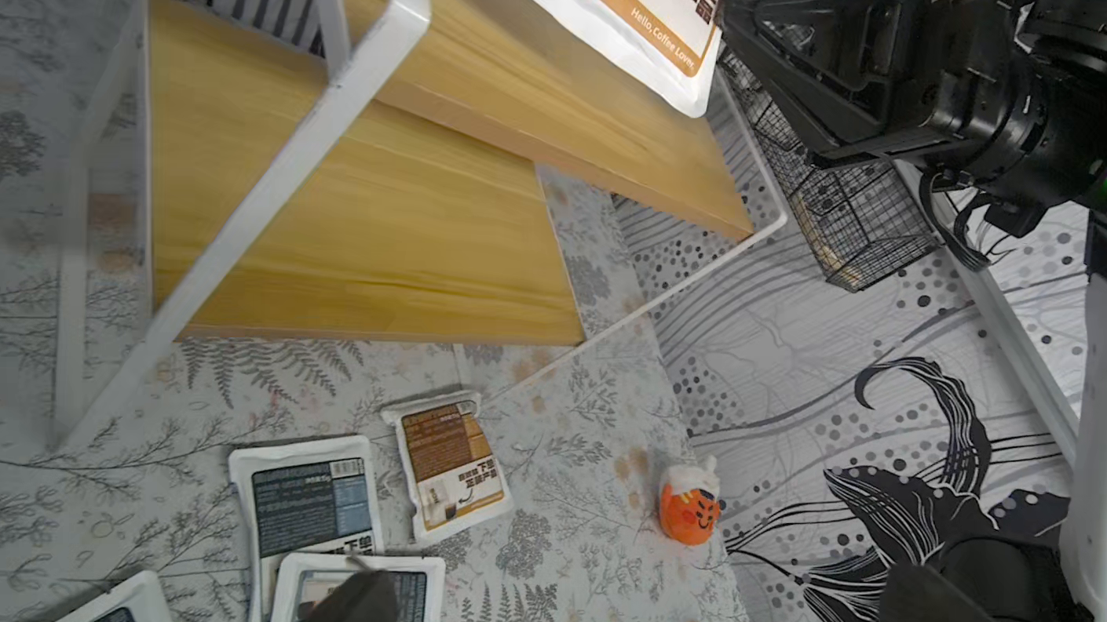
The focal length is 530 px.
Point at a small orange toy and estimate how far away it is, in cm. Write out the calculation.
Location: (692, 507)
Opposite edges: (660, 509), (717, 498)
Size in pixels = √((717 - 660)² + (509 - 498)²) = 58 px
Actual size ≈ 7.5 cm
Depth = focal length × actual size / size in pixels = 530 × 7.5 / 58 = 68.5 cm
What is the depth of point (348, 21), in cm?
15.1
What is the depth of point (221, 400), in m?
0.383
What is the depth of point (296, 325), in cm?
28.2
